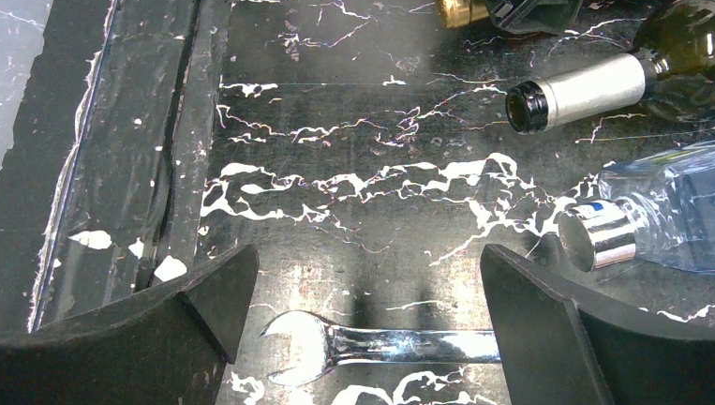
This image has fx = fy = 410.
Operator: Given 0.1 m, is the surface at 121,90 nearer the camera than that? Yes or no?
Robot: No
Operator: Looking at this photo, what's the depth of the surface at 92,71? Round it. Tell me briefly.
Robot: Looks like 0.32 m.
Operator: how much deeper in the frame is the surface at 309,2 than the surface at 414,172
Round it. Tell me briefly.
Robot: My estimate is 0.05 m.
Operator: In this picture, how far from the camera is the surface at 273,251? Round it. Tell me briefly.
Robot: I'd say 0.27 m.
Operator: Give me the depth of the surface at 549,63. Round it. Tell me briefly.
Robot: Roughly 0.29 m.
Operator: How far off is the surface at 118,110 from whoever took this picture? Round it. Tell me briefly.
Robot: It's 0.32 m away.
